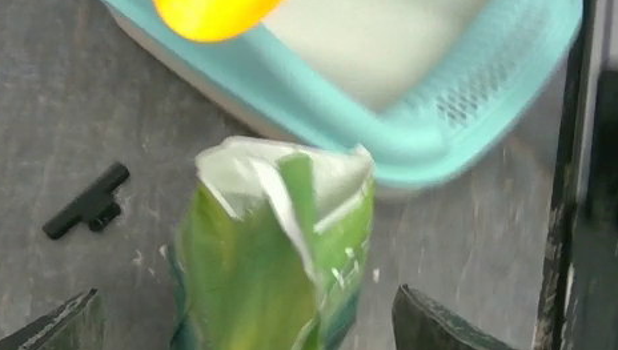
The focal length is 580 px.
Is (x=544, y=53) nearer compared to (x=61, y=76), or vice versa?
(x=544, y=53)

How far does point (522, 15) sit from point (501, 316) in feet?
0.923

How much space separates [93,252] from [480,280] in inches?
14.57

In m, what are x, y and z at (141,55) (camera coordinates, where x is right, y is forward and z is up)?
(-0.191, 0.653, 0.135)

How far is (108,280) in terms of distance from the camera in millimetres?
523

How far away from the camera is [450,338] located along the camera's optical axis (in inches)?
4.34

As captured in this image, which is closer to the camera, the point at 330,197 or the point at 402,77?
the point at 330,197

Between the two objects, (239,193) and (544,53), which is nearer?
(239,193)

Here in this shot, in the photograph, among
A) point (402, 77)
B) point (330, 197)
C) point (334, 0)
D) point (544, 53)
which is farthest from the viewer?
point (334, 0)

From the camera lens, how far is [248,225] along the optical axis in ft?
1.025

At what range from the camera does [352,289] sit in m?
0.385

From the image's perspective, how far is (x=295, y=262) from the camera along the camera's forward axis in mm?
236

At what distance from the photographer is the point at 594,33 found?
70.5 cm

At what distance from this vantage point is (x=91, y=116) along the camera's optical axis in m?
0.609

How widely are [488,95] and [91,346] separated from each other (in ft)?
1.498

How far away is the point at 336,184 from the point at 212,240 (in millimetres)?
81

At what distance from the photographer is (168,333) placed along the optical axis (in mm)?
504

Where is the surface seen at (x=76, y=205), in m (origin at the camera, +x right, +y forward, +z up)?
(-0.229, 0.547, -0.030)

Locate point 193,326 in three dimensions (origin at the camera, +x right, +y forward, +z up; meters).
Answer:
(-0.073, 0.352, -0.096)

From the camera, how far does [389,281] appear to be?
545 millimetres

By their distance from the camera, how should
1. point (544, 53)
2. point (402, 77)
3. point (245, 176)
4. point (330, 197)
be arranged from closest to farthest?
point (330, 197) → point (245, 176) → point (544, 53) → point (402, 77)

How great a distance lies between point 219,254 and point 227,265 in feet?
0.038

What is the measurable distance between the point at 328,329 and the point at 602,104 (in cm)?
44.2
